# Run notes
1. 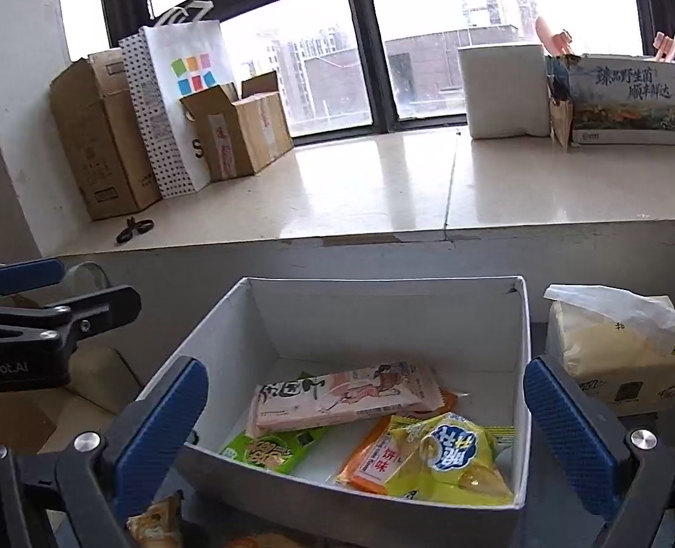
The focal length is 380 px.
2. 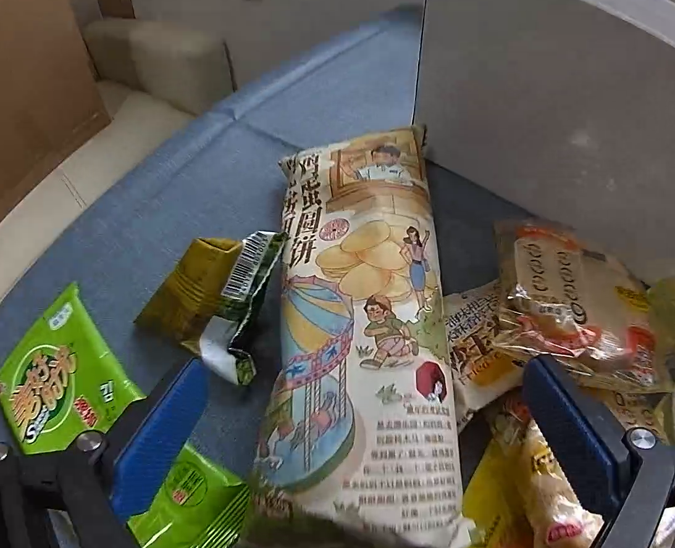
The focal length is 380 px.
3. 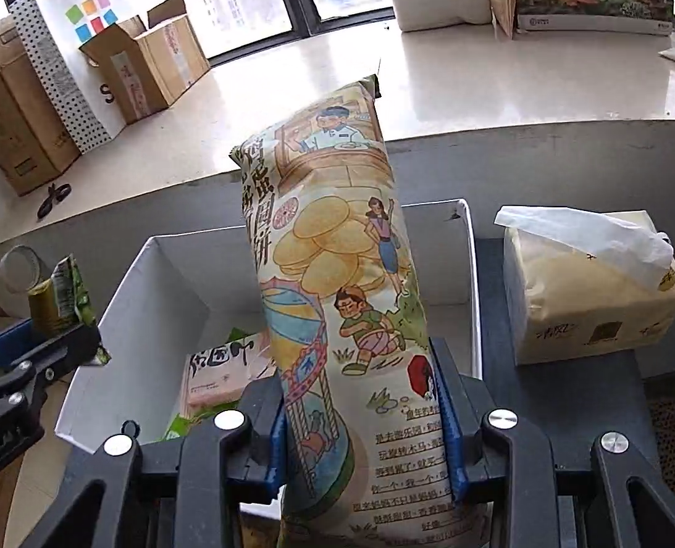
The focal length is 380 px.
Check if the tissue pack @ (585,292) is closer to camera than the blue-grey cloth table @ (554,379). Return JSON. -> {"answer": true}
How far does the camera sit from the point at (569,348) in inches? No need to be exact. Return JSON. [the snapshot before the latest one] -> {"answer_in": 4}
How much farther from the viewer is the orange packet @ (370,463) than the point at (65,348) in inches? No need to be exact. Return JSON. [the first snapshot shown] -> {"answer_in": 7}
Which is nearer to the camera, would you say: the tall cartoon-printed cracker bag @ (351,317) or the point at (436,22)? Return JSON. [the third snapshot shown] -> {"answer": "tall cartoon-printed cracker bag @ (351,317)"}
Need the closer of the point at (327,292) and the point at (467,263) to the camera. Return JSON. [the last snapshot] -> {"answer": "point at (327,292)"}
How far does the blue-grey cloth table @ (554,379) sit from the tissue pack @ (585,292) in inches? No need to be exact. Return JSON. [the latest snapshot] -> {"answer_in": 3}
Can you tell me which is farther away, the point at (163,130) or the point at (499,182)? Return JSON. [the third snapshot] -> {"answer": "point at (163,130)"}
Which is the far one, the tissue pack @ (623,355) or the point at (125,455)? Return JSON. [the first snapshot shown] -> {"answer": "tissue pack @ (623,355)"}
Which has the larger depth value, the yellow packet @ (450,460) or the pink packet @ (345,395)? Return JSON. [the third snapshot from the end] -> {"answer": "pink packet"}
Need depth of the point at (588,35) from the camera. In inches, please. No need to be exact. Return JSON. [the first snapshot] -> {"answer_in": 24}
